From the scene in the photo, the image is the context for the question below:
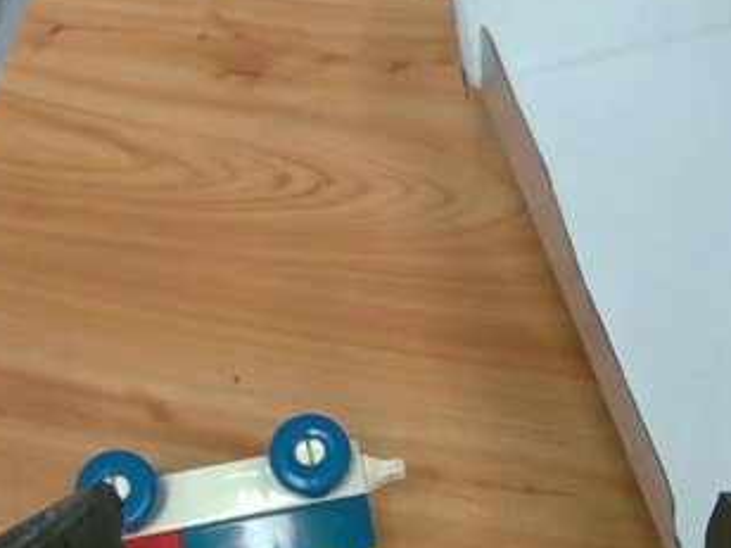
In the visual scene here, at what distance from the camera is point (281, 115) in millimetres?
470

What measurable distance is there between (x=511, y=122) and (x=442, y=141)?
0.09 metres

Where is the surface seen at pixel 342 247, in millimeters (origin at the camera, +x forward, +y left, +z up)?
(438, 9, 10)

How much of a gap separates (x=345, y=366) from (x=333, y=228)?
63 millimetres

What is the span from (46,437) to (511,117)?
21.6cm

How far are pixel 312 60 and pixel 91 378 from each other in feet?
0.58

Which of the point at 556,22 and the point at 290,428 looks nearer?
the point at 290,428

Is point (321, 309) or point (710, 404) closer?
point (710, 404)

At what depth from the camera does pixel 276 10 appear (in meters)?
0.50

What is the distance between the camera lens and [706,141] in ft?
1.28

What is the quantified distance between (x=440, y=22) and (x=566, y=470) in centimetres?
22.1

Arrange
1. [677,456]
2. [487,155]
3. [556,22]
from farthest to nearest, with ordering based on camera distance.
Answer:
[487,155]
[556,22]
[677,456]

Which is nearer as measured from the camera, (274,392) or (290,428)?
(290,428)

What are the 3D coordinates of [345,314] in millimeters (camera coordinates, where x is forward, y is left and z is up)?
(423, 8, -17)

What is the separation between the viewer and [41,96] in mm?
481

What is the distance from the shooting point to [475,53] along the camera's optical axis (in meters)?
0.37

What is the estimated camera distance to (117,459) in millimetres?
333

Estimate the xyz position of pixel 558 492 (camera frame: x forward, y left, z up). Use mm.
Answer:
(384, -74, -84)

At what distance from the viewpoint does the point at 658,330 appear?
35.2cm

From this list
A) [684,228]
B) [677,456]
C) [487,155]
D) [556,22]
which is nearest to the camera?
[677,456]

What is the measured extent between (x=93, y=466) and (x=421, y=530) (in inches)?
4.88

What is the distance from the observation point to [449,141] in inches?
18.10

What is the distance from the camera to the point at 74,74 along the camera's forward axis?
19.12 inches
